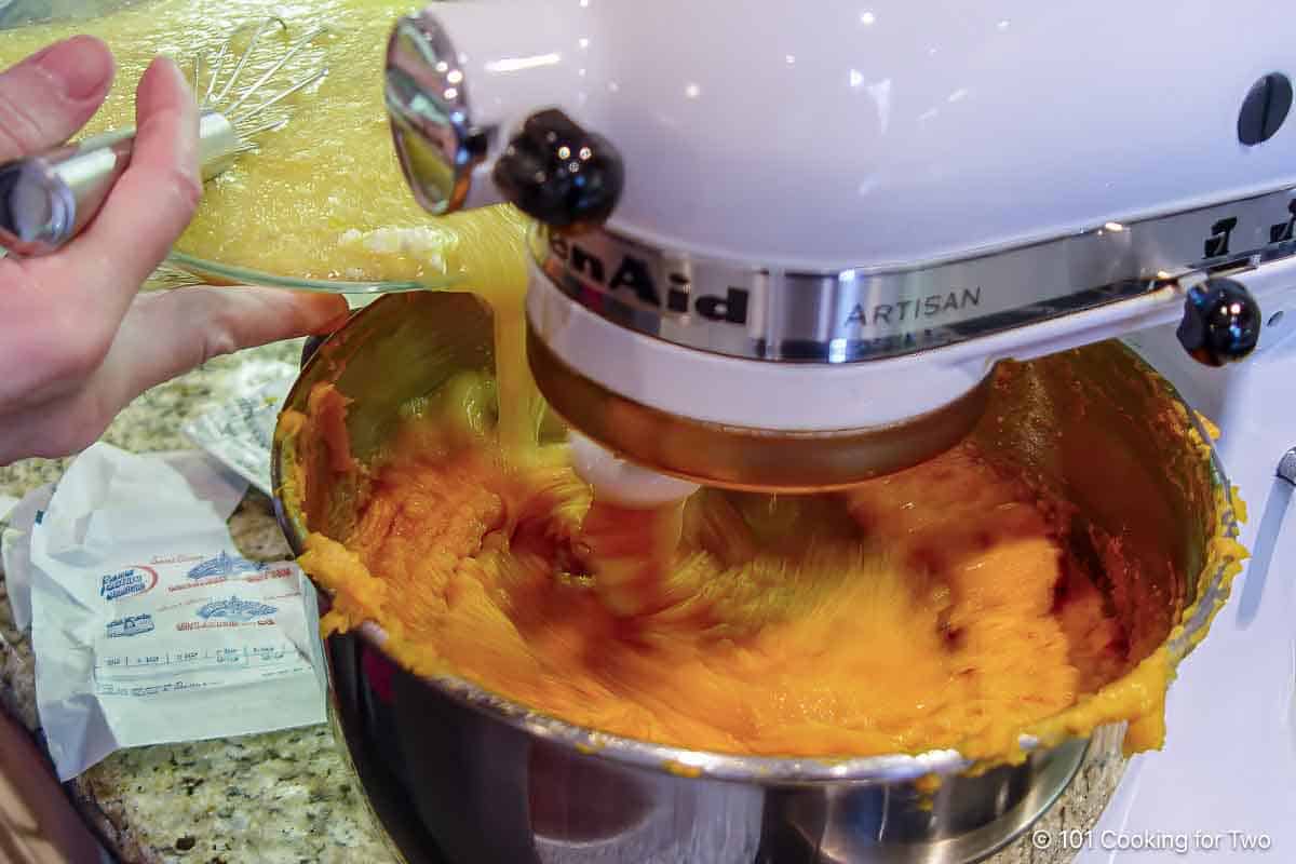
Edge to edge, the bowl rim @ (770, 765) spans 19.0 cm.
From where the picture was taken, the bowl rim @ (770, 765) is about 40.7 cm away.
